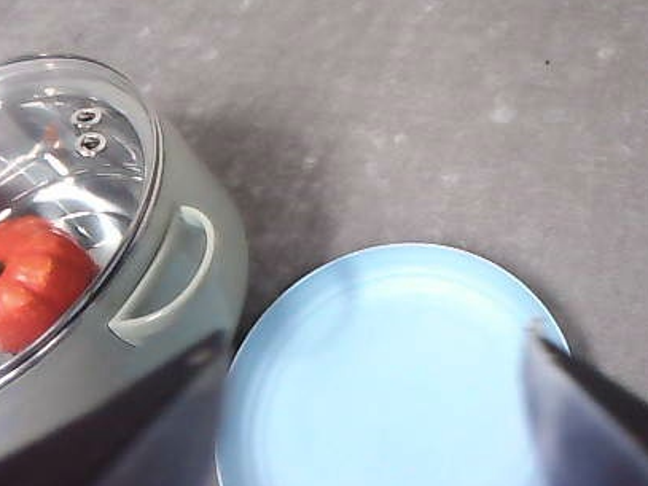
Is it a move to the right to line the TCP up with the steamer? no
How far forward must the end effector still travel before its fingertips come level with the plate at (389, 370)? 241mm
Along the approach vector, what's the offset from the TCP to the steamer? 218mm
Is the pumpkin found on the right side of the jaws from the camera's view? no
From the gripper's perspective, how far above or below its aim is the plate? 166mm down
